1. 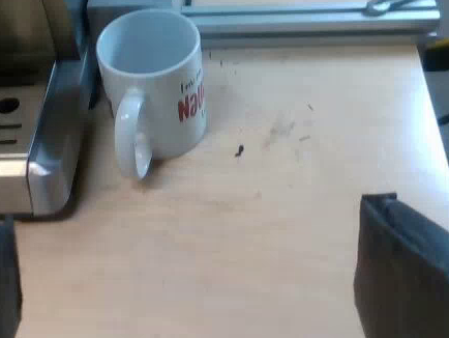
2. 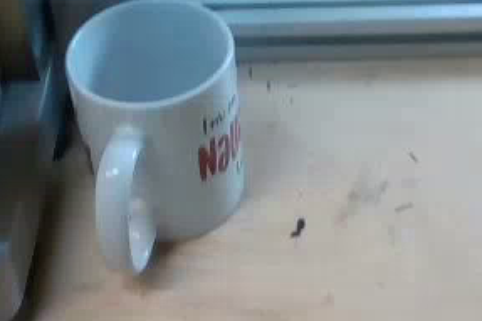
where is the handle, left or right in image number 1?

Left.

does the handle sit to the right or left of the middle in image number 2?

Left.

